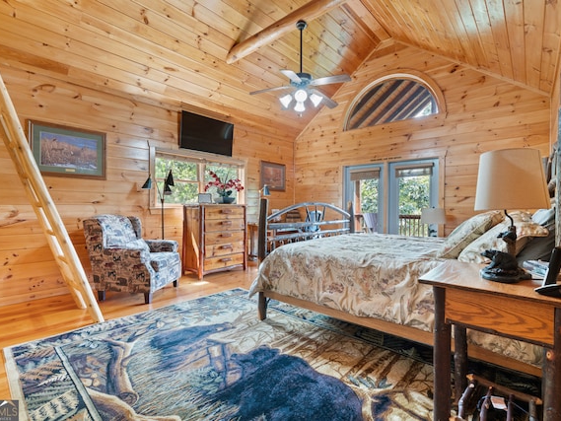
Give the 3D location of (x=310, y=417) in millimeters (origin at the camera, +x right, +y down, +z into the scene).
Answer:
(145, 1032, 1416)

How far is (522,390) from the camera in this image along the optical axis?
166 cm

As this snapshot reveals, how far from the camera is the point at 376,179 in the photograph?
5276 mm

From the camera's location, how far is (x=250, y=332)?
234 centimetres

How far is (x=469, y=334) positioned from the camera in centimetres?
155

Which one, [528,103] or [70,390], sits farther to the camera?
[528,103]

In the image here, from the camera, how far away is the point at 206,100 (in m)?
4.50

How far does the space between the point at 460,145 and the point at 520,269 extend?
3.76 metres

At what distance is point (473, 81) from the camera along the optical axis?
4.23 metres

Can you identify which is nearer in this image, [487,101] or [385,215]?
[487,101]

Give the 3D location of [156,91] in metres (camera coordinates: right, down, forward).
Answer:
(-1.77, -1.69, 3.96)

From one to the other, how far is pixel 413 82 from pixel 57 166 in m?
5.43

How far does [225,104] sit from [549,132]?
4.53 m

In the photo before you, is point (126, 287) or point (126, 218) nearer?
point (126, 287)

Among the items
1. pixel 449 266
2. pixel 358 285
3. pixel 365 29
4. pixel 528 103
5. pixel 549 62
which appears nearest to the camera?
pixel 449 266

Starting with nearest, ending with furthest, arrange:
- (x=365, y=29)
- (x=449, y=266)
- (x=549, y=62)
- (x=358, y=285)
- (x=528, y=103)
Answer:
(x=449, y=266)
(x=358, y=285)
(x=549, y=62)
(x=528, y=103)
(x=365, y=29)

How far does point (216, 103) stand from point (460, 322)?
4482mm

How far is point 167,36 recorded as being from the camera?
3366 millimetres

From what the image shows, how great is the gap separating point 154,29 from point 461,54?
4.02m

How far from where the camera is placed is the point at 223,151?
197 inches

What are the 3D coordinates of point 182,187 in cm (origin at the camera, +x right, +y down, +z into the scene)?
(-161, -37, 459)

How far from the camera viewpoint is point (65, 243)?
7.70ft

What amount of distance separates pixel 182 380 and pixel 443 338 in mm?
1469
